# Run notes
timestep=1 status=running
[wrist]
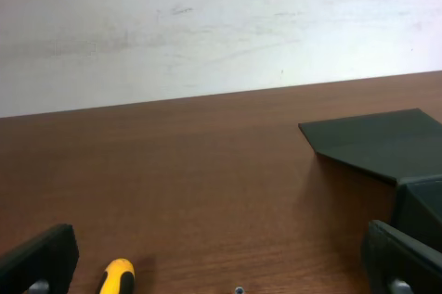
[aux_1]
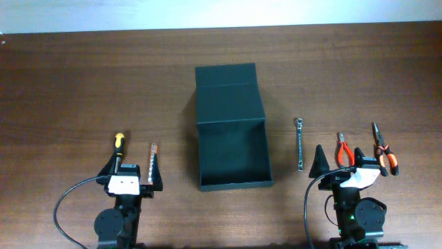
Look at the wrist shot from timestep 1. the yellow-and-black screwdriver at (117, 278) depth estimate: 24.1 centimetres
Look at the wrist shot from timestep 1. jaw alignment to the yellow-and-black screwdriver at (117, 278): 8.3 centimetres left, then 14.0 centimetres down
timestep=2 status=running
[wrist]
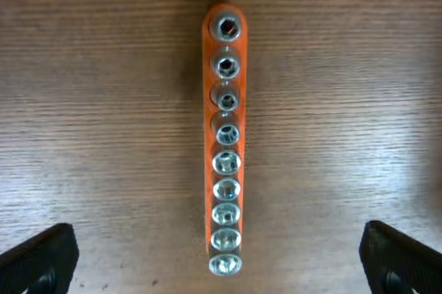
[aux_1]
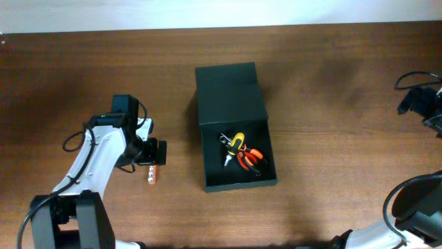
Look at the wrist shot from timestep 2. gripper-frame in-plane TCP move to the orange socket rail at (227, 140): 0.3 centimetres right, then 1.8 centimetres up
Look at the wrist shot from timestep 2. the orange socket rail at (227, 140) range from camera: 11.5 centimetres
